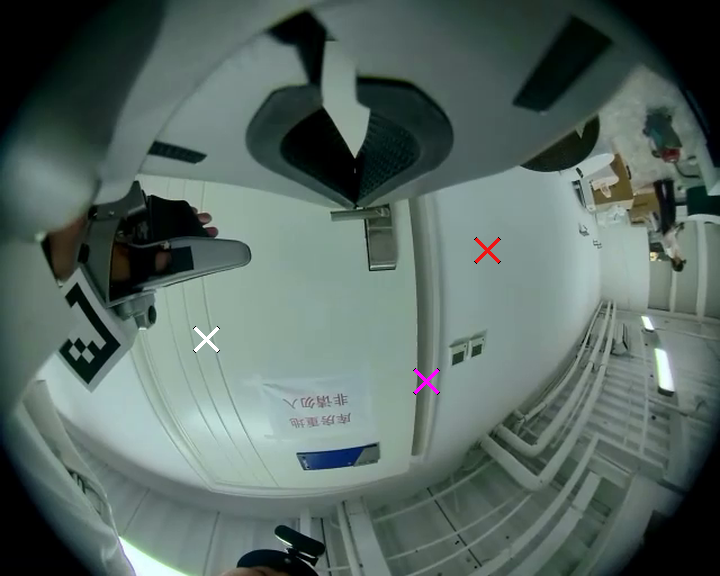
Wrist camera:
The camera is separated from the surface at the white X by 37cm.
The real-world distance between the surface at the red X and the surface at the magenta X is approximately 58cm.
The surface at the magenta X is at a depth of 55cm.
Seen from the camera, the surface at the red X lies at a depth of 60cm.
